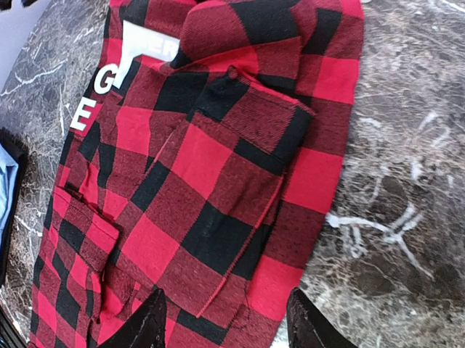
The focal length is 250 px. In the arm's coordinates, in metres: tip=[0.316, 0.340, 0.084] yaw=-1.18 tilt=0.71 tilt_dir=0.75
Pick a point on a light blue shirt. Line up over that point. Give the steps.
Light blue shirt: pixel (9, 166)
Where the gripper would land: (255, 274)
Gap right in the picture ≈ -0.318 m
Gap up in the picture ≈ 0.093 m
Picture right, in the arm's axes = (cos(yaw), sin(yaw)) = (cos(-1.18), sin(-1.18)) = (0.381, -0.925)
Picture up, in the arm's axes = (-sin(yaw), cos(yaw)) = (0.925, 0.381)
Move = gap right × picture right + gap up × picture up = -0.318 × (0.381, -0.925) + 0.093 × (0.925, 0.381) = (-0.035, 0.330) m
New position = tip + move = (0.316, 0.340) + (-0.035, 0.330) = (0.281, 0.670) m
Length of the move = √((-0.035)² + 0.330²) = 0.332 m
Lined up already (within 0.02 m)? 0.332 ≥ 0.02, so no
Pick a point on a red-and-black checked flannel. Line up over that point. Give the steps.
Red-and-black checked flannel: pixel (196, 184)
Where the gripper would land: (255, 274)
Gap right in the picture ≈ -0.037 m
Gap up in the picture ≈ 0.059 m
Picture right, in the arm's axes = (cos(yaw), sin(yaw)) = (cos(-1.18), sin(-1.18)) = (0.381, -0.925)
Picture up, in the arm's axes = (-sin(yaw), cos(yaw)) = (0.925, 0.381)
Move = gap right × picture right + gap up × picture up = -0.037 × (0.381, -0.925) + 0.059 × (0.925, 0.381) = (0.040, 0.057) m
New position = tip + move = (0.316, 0.340) + (0.040, 0.057) = (0.356, 0.397) m
Length of the move = √(0.040² + 0.057²) = 0.070 m
Lined up already (within 0.02 m)? 0.070 ≥ 0.02, so no
